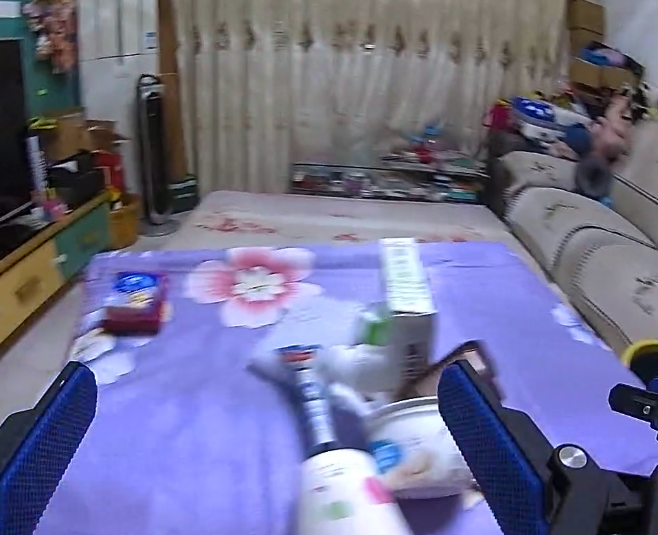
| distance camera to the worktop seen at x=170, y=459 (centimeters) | 28.9 |
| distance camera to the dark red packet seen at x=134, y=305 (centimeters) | 42.8 |
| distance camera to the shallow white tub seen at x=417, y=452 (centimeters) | 24.3 |
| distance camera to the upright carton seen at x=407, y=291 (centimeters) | 30.6 |
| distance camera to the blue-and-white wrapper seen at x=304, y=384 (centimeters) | 33.0 |
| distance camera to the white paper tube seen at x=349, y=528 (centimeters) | 18.1 |
